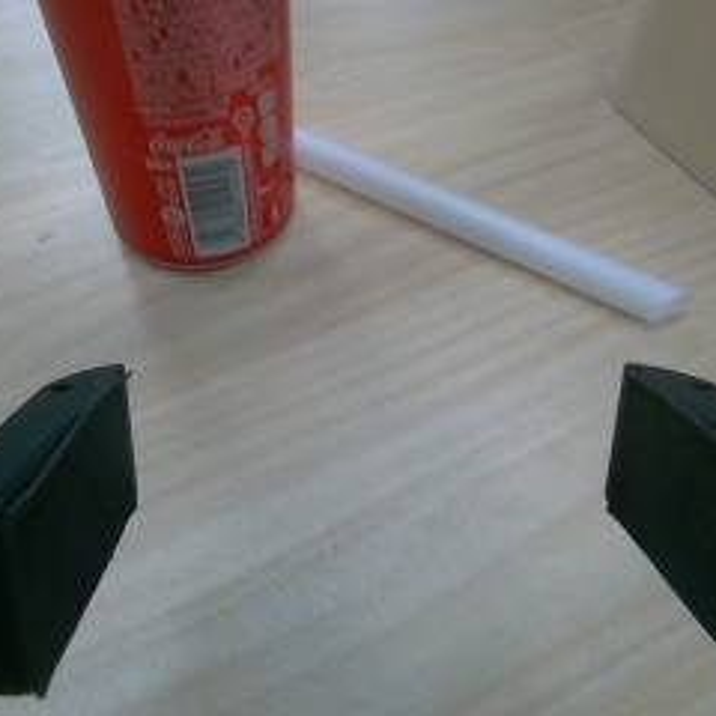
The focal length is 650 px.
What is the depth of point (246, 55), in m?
0.140
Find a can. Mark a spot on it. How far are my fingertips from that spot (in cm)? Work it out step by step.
Where the fingertips would meet: at (384, 395), depth: about 11.2 cm
Can: at (174, 64), depth: about 13.4 cm
Forward = object depth - fingertip depth = 13.4 - 11.2 = 2.2 cm
Right of the fingertips: about -4.1 cm
Down from the fingertips: about -6.8 cm
Total distance = sqrt(forward^2 + right^2 + down^2) = sqrt(2.2^2 + (-4.1)^2 + (-6.8)^2) = 8.2 cm
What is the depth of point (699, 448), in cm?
7.8
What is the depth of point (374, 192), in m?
0.204
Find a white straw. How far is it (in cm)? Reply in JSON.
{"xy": [559, 261], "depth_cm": 18.6}
